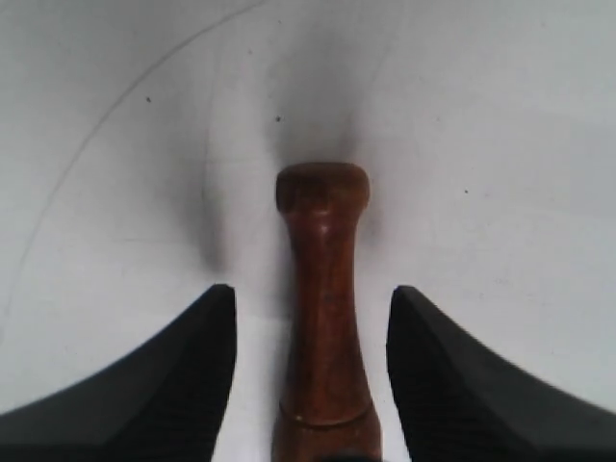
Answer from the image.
the pestle at (325, 317) sideways correction: Right by 3mm
distance camera to the pestle at (325, 317): 116mm
the pestle at (325, 317) vertical displacement from TCP boresight, wrist camera: Up by 9mm
